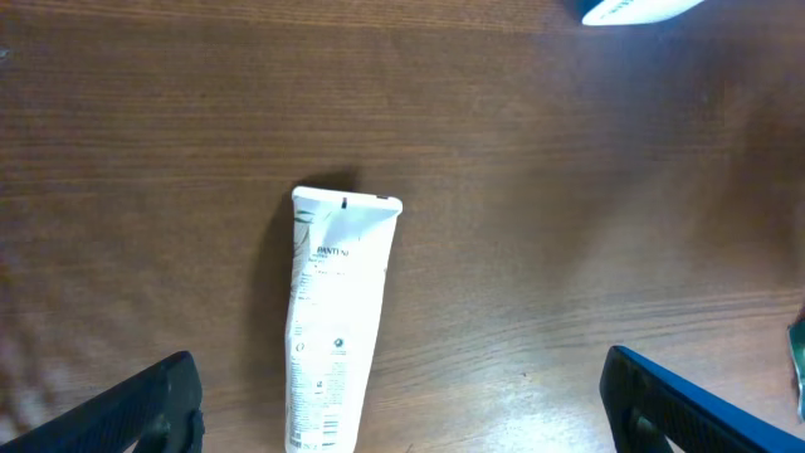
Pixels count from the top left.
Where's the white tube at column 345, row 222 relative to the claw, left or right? left
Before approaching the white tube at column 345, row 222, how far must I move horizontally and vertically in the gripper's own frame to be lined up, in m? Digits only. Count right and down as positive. -0.037, 0.043
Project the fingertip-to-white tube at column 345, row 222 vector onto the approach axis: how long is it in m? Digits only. 0.172
